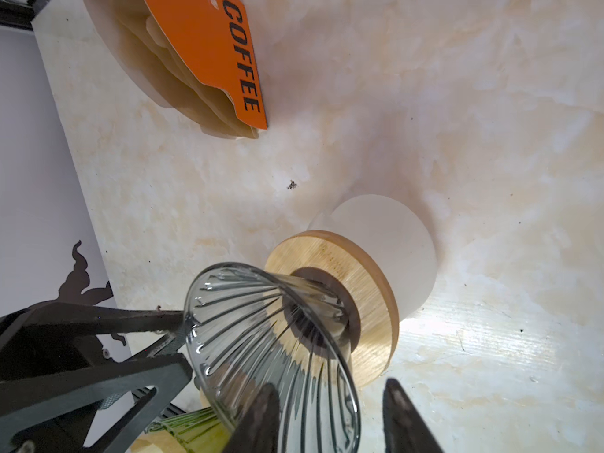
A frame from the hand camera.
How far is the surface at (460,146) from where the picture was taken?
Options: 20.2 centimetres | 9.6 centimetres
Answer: 20.2 centimetres
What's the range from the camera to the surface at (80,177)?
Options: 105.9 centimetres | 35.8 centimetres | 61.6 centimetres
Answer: 61.6 centimetres
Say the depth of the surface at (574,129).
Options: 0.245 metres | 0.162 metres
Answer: 0.162 metres
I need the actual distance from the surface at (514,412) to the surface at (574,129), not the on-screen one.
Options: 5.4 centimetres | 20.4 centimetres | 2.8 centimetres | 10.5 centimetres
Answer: 20.4 centimetres
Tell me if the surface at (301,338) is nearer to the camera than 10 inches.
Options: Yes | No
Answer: Yes
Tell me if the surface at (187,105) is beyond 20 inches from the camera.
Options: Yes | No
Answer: No
